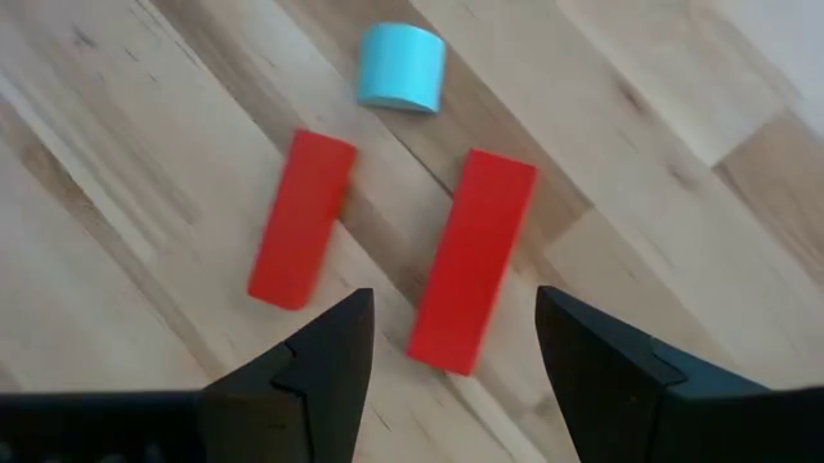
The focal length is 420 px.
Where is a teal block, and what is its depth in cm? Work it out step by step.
Pixel: (401, 67)
Edges: (359, 62), (443, 71)
Span in the image = sqrt((443 - 359)^2 + (71 - 62)^2) = 84 px
Actual span: about 3.6 cm
Depth = focal length * actual span / span in the image = 420 * 3.6 / 84 = 18.0 cm
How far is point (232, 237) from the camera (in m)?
0.195
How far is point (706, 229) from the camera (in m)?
0.171
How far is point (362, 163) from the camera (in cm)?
18.7
